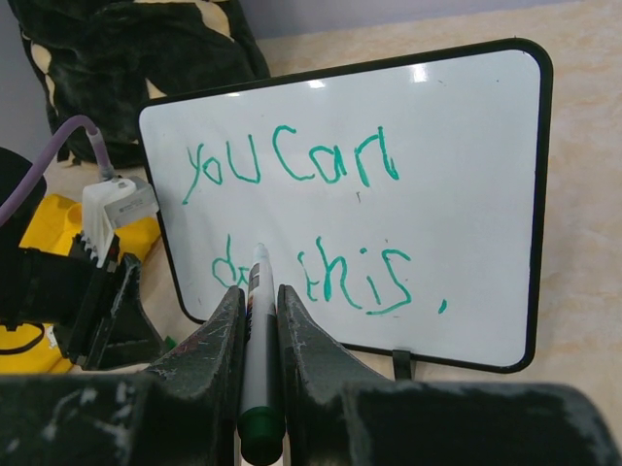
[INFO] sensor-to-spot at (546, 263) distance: 0.362 m
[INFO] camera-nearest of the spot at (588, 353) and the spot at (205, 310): the spot at (588, 353)
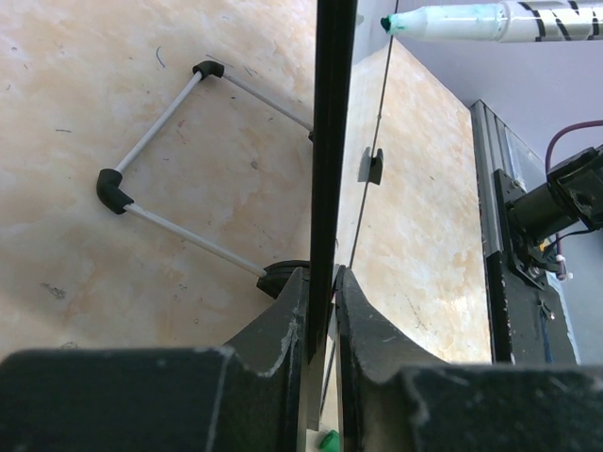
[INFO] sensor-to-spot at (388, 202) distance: 0.377 m
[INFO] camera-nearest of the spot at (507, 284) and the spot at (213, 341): the spot at (213, 341)
